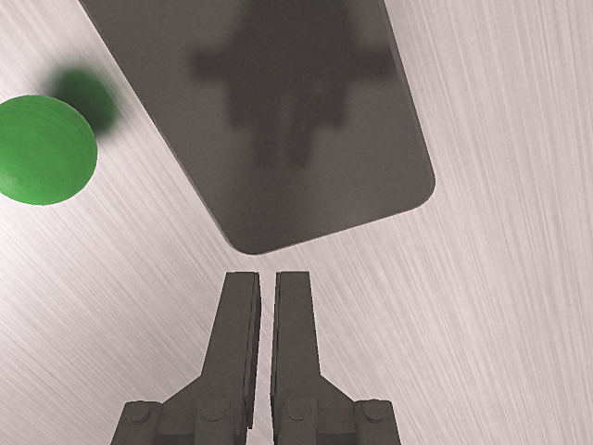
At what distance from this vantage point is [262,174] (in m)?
0.17

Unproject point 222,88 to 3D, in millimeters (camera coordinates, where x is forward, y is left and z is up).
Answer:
(150, 21, 38)

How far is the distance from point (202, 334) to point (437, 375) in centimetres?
10.6

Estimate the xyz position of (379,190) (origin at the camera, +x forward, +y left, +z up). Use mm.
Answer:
(169, -26, 10)

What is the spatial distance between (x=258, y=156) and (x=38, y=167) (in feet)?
0.20

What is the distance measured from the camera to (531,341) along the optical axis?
0.22 metres

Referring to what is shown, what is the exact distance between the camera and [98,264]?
0.660ft

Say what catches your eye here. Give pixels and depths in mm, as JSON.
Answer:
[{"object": "phone", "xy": [276, 110], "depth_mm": 153}, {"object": "ball", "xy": [44, 150], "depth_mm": 140}]

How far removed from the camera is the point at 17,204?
0.608 ft

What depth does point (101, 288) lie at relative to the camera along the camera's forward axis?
0.685 feet

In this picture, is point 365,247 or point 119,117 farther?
point 365,247

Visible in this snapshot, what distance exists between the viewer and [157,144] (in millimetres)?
170

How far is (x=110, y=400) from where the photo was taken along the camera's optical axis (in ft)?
0.83

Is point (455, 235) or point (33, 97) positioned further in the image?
point (455, 235)

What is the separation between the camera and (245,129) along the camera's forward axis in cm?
15.7

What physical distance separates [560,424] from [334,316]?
133 mm

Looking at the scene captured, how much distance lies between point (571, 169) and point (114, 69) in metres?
0.15

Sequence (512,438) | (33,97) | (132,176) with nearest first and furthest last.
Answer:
(33,97) → (132,176) → (512,438)
